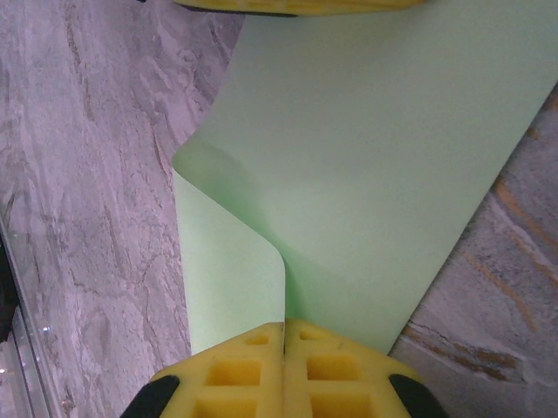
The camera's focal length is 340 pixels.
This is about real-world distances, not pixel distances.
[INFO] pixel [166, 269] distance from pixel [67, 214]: 0.128 m
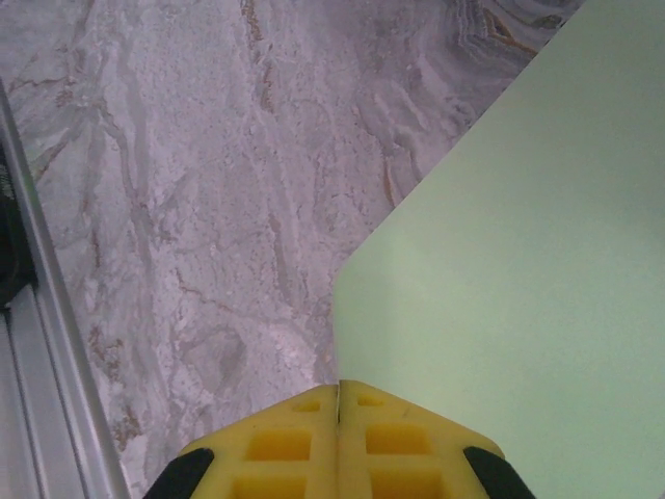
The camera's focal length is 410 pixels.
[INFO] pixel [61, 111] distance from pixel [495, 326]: 0.350 m
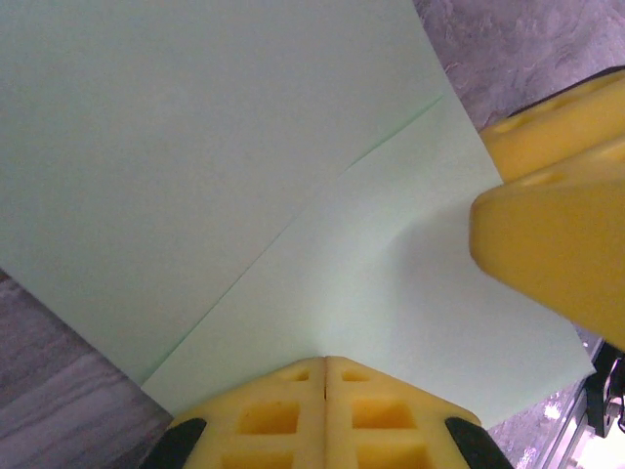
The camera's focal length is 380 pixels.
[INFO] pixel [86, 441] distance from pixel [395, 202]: 0.082 m
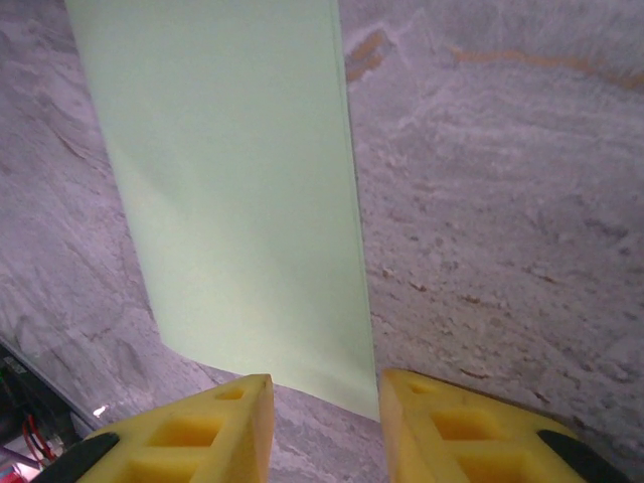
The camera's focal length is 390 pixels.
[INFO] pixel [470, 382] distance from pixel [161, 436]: 0.060 m
